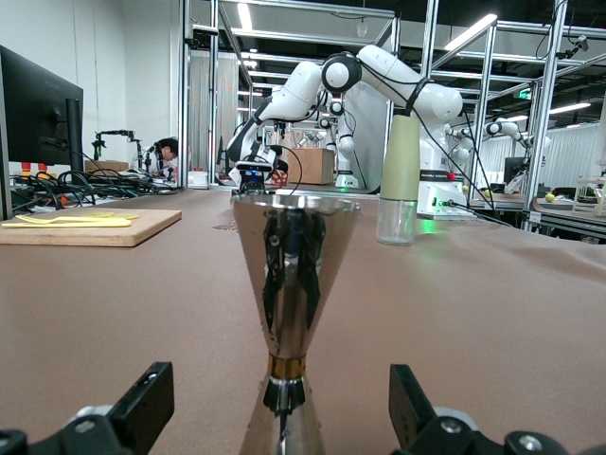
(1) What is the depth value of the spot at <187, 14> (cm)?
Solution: 171.8
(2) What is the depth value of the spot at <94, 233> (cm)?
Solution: 54.7
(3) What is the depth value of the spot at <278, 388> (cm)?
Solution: 13.2
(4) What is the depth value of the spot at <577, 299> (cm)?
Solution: 41.0
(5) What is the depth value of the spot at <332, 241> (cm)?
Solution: 11.7
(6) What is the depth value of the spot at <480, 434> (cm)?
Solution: 10.4
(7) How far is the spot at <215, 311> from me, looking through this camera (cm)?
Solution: 32.3
